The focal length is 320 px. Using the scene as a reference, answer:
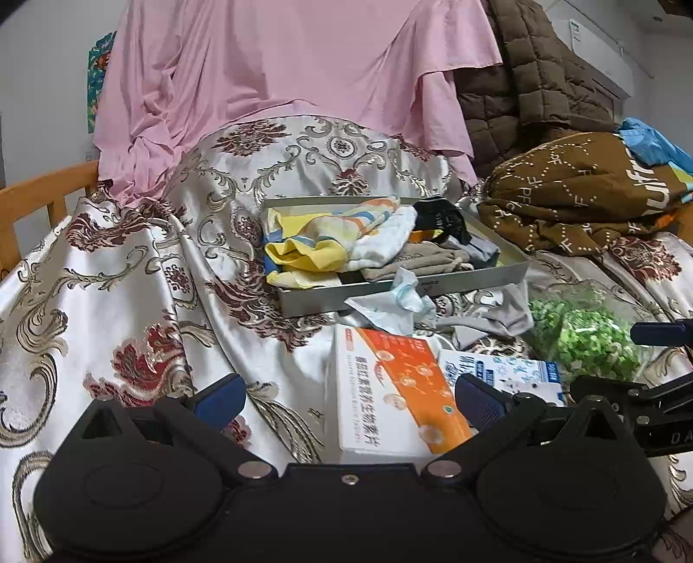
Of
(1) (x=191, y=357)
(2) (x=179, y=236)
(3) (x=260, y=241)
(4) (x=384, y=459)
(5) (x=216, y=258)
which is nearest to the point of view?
(4) (x=384, y=459)

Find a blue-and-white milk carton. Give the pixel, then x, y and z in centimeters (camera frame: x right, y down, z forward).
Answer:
(503,373), at (12.2, 5.9, 23.7)

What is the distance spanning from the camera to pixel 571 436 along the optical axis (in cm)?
6.2

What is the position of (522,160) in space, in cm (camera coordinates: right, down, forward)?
(35.2, -28.7, 55.4)

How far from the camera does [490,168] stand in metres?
0.76

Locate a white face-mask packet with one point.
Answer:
[390,303]

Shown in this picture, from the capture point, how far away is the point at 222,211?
0.47 m

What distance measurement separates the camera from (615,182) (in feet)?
1.29

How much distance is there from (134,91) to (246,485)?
3.653 feet

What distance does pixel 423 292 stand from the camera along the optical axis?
1.211ft

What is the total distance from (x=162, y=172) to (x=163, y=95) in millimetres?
353

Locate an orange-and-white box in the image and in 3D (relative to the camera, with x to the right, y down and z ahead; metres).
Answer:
(390, 390), at (0.023, 0.053, 0.184)

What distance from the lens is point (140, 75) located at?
65.9 centimetres

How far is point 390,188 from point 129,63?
35.85 inches

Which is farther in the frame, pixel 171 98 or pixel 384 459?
pixel 171 98

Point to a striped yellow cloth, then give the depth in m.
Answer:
[329, 238], 0.330 m

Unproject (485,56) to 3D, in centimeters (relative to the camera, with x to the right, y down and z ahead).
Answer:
(36.0, -65.4, 63.2)

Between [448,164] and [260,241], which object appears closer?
[260,241]

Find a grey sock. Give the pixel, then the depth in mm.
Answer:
(494, 316), 314 mm

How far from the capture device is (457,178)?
0.71 meters

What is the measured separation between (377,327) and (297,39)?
98.1 centimetres

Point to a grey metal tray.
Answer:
[433, 288]

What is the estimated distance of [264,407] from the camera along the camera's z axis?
0.20 m
